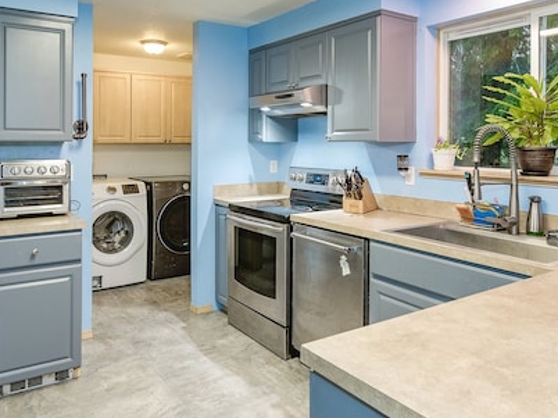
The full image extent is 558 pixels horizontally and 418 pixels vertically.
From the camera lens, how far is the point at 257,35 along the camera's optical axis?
13.8 ft

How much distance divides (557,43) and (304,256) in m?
1.79

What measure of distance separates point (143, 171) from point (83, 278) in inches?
101

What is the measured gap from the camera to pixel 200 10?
12.5ft

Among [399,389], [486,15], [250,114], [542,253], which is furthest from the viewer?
[250,114]

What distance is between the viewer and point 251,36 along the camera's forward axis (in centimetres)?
429

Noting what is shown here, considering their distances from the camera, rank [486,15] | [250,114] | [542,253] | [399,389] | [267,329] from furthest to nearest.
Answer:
[250,114] → [267,329] → [486,15] → [542,253] → [399,389]

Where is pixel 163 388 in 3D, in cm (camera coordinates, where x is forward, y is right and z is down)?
(292, -65, 101)

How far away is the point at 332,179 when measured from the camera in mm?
3845

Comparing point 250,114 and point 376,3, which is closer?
point 376,3

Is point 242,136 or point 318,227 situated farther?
point 242,136

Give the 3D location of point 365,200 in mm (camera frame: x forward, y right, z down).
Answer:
(3399, 559, -53)

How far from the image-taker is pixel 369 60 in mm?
3165

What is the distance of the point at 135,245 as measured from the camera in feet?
16.6

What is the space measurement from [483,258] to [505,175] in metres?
0.86

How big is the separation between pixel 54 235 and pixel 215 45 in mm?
2099

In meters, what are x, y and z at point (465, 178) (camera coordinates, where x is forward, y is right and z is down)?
(2.91, 1.03, -0.17)

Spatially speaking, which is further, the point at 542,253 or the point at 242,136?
the point at 242,136

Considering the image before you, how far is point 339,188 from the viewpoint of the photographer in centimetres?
380

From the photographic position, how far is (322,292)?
307 cm

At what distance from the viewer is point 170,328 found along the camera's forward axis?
3.89 metres

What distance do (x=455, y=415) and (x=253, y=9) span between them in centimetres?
344

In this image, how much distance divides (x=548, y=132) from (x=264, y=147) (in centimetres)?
236
